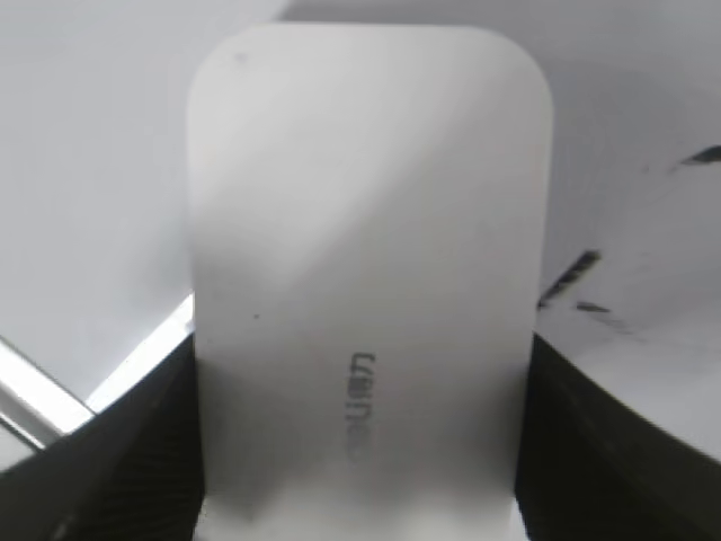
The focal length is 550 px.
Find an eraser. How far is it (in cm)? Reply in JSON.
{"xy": [361, 227], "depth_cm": 9.4}
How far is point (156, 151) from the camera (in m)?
0.131
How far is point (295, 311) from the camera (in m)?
0.097
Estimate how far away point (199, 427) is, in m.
0.101
